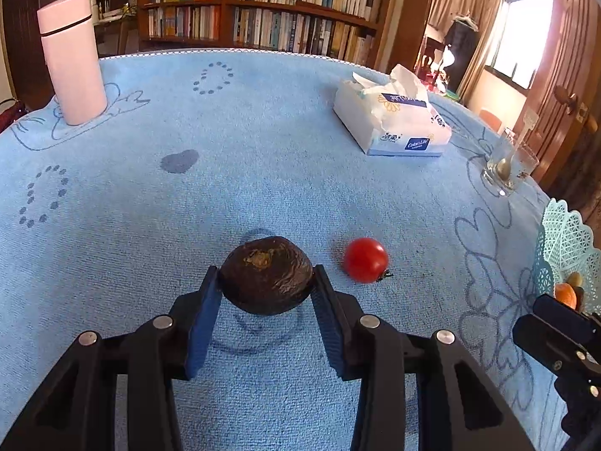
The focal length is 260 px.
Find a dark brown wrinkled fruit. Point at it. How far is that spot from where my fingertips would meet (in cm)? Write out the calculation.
Where the fingertips would meet: at (265, 273), depth ~ 13.1 cm
Dark brown wrinkled fruit: at (267, 275), depth ~ 10.9 cm
Forward = object depth - fingertip depth = 10.9 - 13.1 = -2.2 cm
Right of the fingertips ~ 0.1 cm
Down from the fingertips ~ -0.5 cm
Total distance = sqrt(forward**2 + right**2 + down**2) = sqrt((-2.2)**2 + 0.1**2 + (-0.5)**2) = 2.3 cm
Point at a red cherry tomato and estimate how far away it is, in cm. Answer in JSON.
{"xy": [366, 259], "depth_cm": 14.5}
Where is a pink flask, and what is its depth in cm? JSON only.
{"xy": [71, 62], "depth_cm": 19.0}
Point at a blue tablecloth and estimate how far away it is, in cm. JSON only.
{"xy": [269, 145], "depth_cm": 23.3}
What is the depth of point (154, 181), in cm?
18.7
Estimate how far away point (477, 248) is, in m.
0.178
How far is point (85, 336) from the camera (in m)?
0.061
